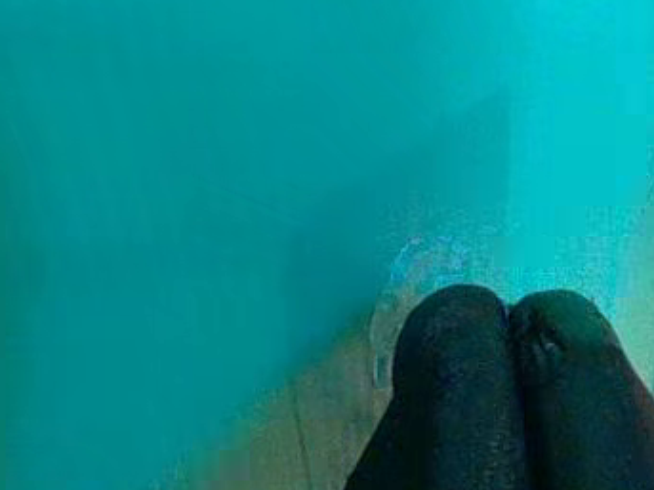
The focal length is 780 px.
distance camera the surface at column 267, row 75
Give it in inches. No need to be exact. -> 3 inches
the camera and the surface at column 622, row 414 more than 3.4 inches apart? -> nope
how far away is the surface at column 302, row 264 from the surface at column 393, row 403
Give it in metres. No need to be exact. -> 0.02 metres
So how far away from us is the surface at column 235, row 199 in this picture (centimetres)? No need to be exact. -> 8 centimetres
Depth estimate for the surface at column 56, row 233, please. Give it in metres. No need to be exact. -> 0.07 metres
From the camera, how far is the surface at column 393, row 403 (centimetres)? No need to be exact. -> 8 centimetres
